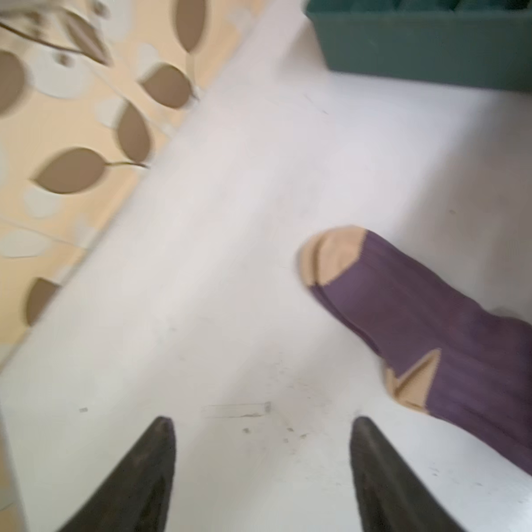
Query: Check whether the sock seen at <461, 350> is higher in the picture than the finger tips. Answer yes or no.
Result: yes
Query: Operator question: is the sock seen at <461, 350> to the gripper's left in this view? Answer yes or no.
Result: no
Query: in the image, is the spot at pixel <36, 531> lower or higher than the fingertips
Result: lower
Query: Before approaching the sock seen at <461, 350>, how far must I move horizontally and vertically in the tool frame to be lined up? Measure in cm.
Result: 16.9 cm right, then 8.4 cm down
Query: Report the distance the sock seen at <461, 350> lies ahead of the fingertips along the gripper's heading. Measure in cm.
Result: 13.0 cm
